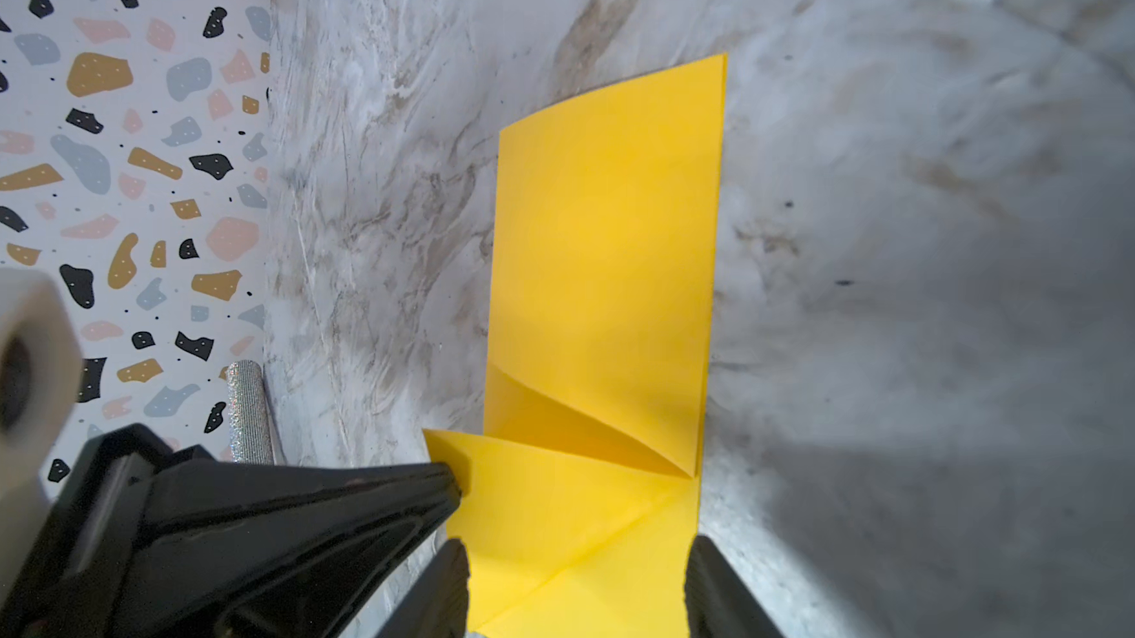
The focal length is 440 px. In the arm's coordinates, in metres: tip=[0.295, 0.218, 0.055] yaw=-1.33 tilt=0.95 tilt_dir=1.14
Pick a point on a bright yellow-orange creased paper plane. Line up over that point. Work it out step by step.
Bright yellow-orange creased paper plane: pixel (575, 521)
Where the gripper would land: (673, 514)
Offset right in the picture ≈ -0.033 m
Offset up in the picture ≈ -0.009 m
Picture right, in the arm's axes = (cos(yaw), sin(yaw)) = (cos(-1.33), sin(-1.33)) = (0.238, -0.971)
Picture up, in the arm's axes = (-sin(yaw), cos(yaw)) = (0.971, 0.238)
Move = offset right × picture right + offset up × picture up = -0.033 × (0.238, -0.971) + (-0.009) × (0.971, 0.238) = (-0.017, 0.030) m
Target = tip + move = (0.295, 0.218) + (-0.017, 0.030) = (0.278, 0.248) m
Distance to move = √((-0.017)² + 0.030²) = 0.034 m
Lined up before moving (within 0.02 m)? 0.034 ≥ 0.02, so no
